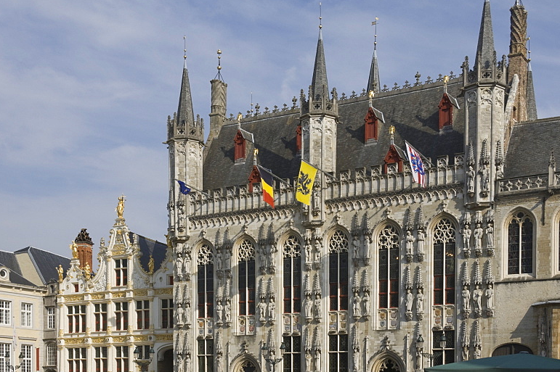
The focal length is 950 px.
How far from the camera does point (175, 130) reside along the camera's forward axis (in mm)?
63346

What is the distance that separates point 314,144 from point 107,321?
21.9m

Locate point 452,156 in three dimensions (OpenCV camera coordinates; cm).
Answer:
(967, -166, 5328)

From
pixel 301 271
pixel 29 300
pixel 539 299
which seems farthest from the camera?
pixel 29 300

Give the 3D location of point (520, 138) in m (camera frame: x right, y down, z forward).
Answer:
(13.48, -2.65, 53.43)

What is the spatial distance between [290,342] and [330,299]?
382 cm

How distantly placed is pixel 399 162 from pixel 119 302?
81.7 feet

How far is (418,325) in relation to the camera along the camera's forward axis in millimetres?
52039

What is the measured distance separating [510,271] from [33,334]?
39.9 meters

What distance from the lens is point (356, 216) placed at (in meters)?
55.4

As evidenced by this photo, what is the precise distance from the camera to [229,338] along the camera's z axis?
5905 centimetres

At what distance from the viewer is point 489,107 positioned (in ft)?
169

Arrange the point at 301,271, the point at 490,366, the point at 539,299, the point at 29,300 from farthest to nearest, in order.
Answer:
the point at 29,300 → the point at 301,271 → the point at 539,299 → the point at 490,366

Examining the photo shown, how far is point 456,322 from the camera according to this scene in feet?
167

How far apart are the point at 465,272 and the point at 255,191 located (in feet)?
48.5

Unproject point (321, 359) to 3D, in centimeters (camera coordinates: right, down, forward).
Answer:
(242, 1014, 5542)

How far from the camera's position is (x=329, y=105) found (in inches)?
2273

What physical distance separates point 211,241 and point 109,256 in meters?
11.5

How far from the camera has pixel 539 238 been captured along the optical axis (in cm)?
4902

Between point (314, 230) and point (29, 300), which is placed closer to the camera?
point (314, 230)

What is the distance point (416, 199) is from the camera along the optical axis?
53.3 metres

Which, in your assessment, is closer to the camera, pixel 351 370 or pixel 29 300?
pixel 351 370
